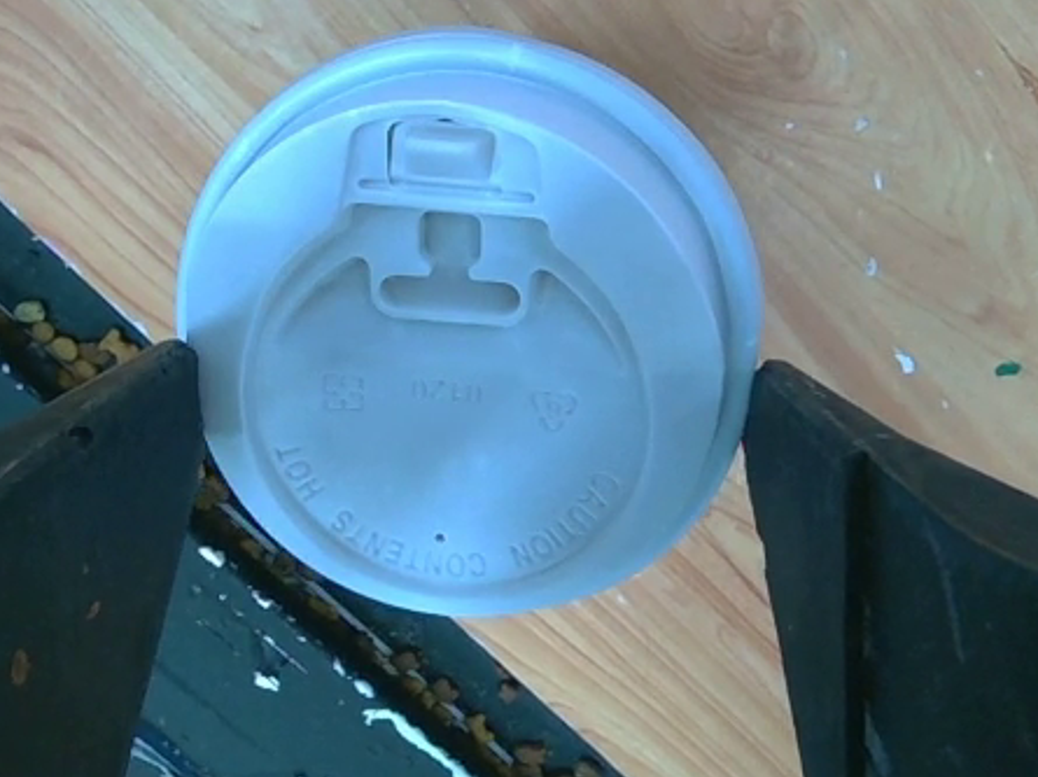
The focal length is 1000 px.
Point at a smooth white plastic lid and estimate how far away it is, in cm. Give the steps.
Pixel: (470, 283)
Endpoints: (400, 606), (532, 40)
Apparent size = sqrt((532 - 400)^2 + (606 - 40)^2) = 581 px
True size ≈ 8.5 cm
Distance = focal length * true size / apparent size = 1000 * 8.5 / 581 = 14.6 cm
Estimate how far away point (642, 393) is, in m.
0.137
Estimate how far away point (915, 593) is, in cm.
8.4
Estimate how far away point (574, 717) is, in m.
0.282
